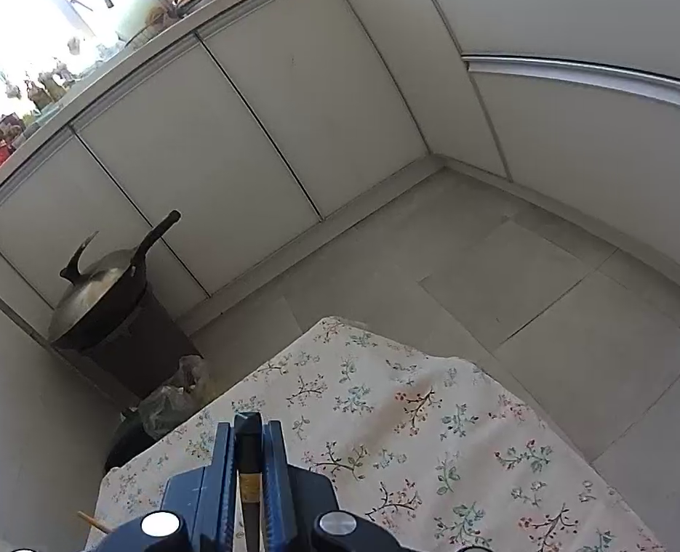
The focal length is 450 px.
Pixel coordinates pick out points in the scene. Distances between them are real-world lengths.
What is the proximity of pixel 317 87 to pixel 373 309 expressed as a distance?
61.9cm

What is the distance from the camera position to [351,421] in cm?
46.9

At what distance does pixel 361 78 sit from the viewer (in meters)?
1.189

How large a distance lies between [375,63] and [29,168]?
3.264 feet

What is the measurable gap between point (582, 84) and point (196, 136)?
91.7cm

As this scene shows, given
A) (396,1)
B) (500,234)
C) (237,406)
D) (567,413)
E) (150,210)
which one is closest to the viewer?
(237,406)

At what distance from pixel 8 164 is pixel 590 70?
4.250ft

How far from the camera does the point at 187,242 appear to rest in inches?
47.65

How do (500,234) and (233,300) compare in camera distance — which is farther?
(233,300)

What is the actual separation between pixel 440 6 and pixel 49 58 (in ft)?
4.720

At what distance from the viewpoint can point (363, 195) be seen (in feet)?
4.438

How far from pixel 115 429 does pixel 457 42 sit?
50.74 inches

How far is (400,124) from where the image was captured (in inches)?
50.83

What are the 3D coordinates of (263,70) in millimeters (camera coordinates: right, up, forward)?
(-178, 551, 1092)

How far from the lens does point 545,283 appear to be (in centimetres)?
86.2

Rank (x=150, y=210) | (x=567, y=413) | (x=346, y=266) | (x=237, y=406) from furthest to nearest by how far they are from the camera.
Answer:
(x=346, y=266) → (x=150, y=210) → (x=567, y=413) → (x=237, y=406)

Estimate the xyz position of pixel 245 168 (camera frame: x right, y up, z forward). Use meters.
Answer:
(-0.249, 0.299, 1.186)

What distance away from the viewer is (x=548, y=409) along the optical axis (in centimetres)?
65.7

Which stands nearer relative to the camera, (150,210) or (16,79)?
(150,210)

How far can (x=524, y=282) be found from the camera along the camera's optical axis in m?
0.893

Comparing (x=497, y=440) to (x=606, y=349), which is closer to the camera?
(x=497, y=440)

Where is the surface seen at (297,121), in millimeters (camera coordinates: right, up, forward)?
(-102, 426, 1183)

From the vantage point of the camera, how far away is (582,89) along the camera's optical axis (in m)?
0.611
